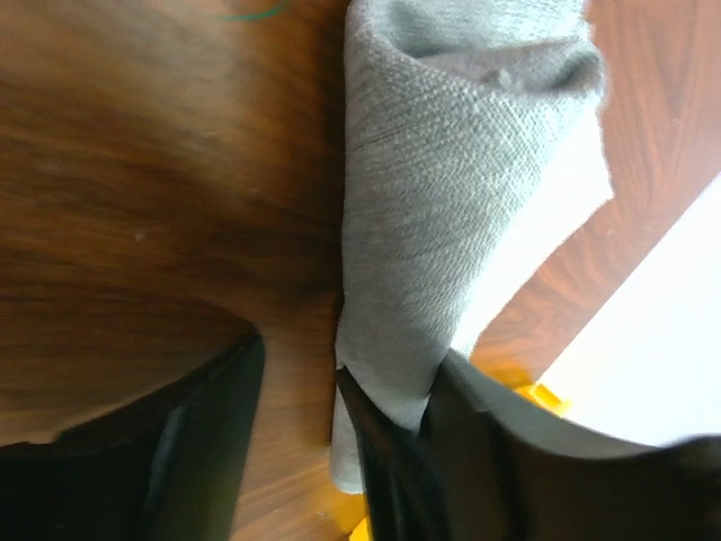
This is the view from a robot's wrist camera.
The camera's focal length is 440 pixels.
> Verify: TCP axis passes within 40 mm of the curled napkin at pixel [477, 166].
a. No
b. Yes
a
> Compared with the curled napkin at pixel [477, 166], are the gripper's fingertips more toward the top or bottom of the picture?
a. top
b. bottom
b
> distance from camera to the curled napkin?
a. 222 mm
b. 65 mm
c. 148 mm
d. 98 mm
d
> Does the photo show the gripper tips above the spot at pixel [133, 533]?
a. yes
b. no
a
